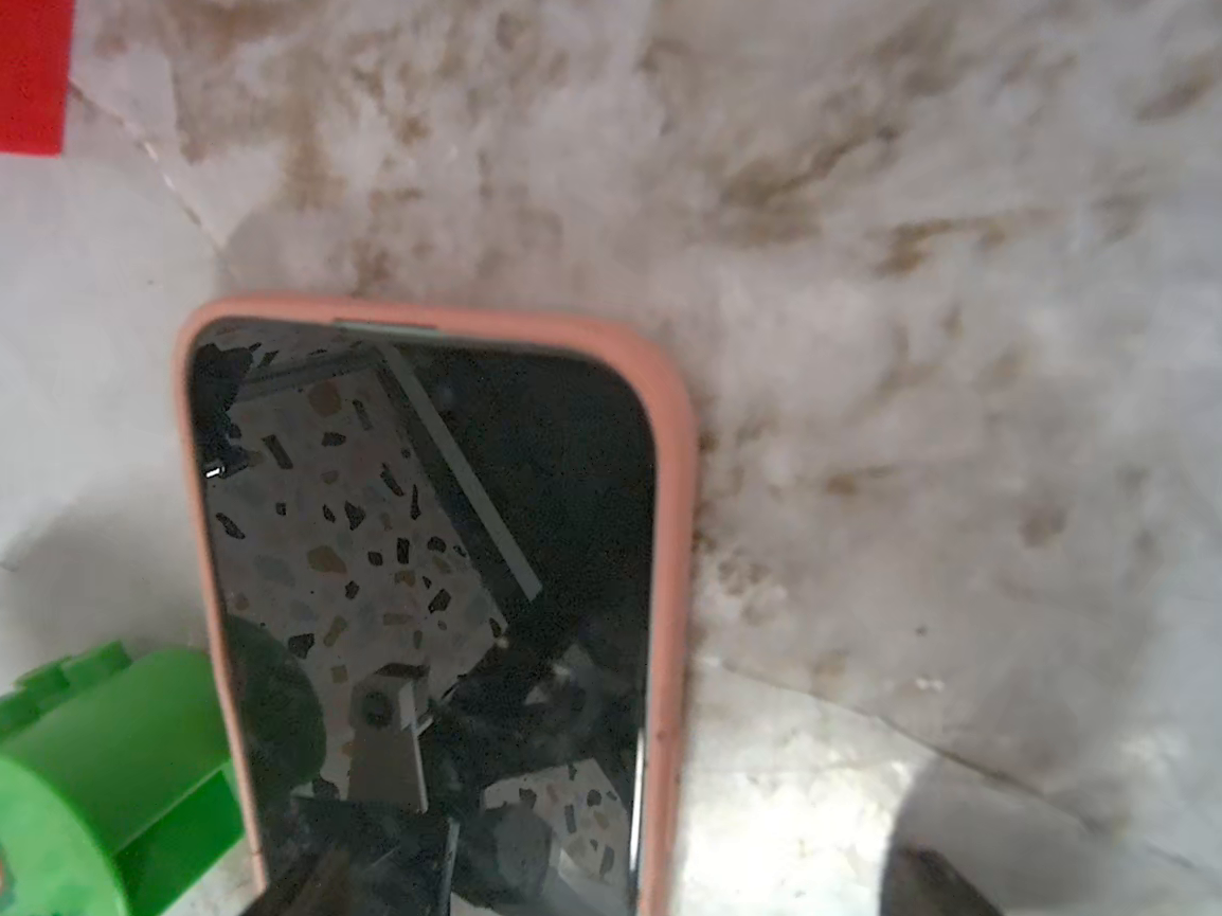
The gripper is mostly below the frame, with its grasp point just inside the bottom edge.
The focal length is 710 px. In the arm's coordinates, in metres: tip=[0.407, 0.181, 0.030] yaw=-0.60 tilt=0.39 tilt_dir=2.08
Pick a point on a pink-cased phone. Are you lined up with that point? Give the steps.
Pink-cased phone: pixel (662, 400)
Going straight down, the gripper lands at: (634, 873)
Offset right in the picture ≈ 0.003 m
Offset up in the picture ≈ 0.061 m
Picture right, in the arm's axes = (cos(yaw), sin(yaw)) = (cos(-0.60), sin(-0.60)) = (0.825, -0.565)
Picture up, in the arm's axes = (-sin(yaw), cos(yaw)) = (0.565, 0.825)
Move = offset right × picture right + offset up × picture up = 0.003 × (0.825, -0.565) + 0.061 × (0.565, 0.825) = (0.037, 0.049) m
New position = tip + move = (0.407, 0.181) + (0.037, 0.049) = (0.444, 0.230) m
Distance to move = √(0.037² + 0.049²) = 0.061 m
Lined up (within 0.02 m)? 0.061 ≥ 0.02, so no
